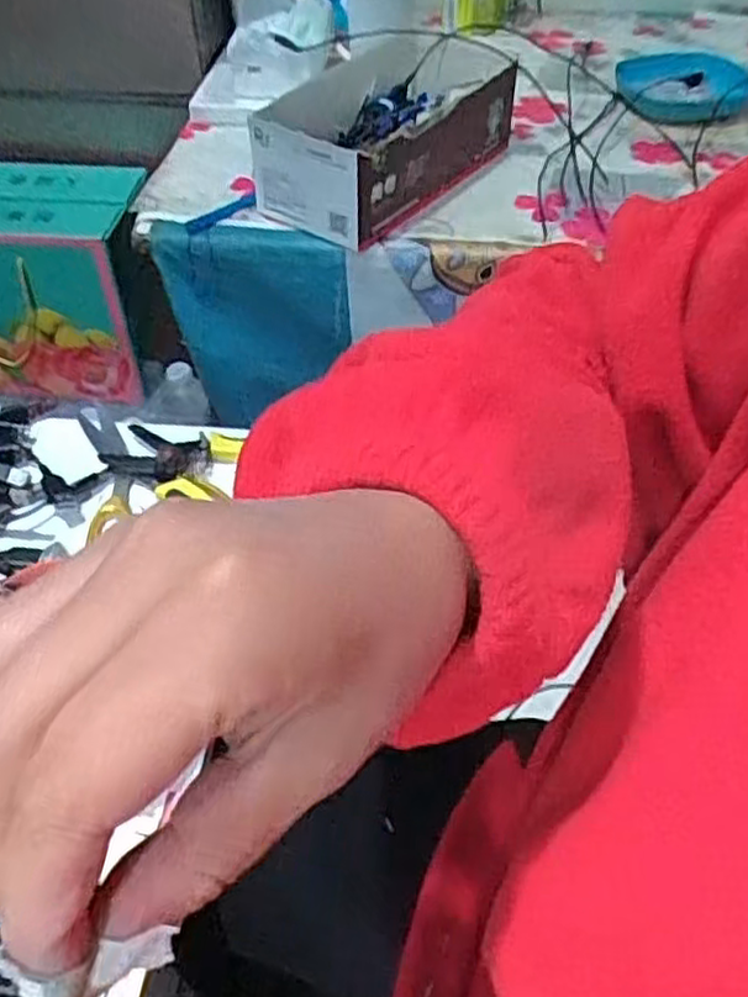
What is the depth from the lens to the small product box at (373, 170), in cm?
83.4
